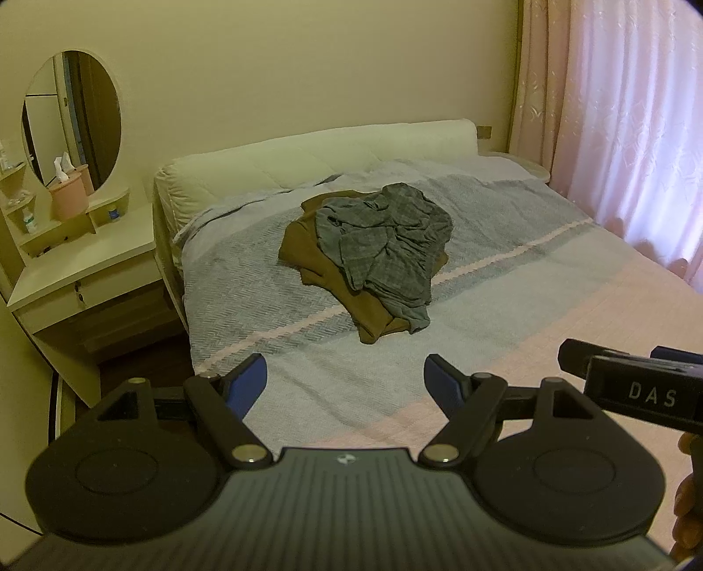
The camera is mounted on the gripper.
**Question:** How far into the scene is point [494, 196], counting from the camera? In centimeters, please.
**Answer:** The depth is 108.0 centimeters.

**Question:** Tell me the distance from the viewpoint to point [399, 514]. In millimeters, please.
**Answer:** The camera is 45 millimeters from point [399, 514].

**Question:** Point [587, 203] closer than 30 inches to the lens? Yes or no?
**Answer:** no

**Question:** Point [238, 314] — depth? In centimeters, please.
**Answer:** 71.8 centimeters.

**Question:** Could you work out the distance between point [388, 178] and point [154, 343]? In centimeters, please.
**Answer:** 137.0 centimeters or so.

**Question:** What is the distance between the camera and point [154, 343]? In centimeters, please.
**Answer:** Around 143.9 centimeters.

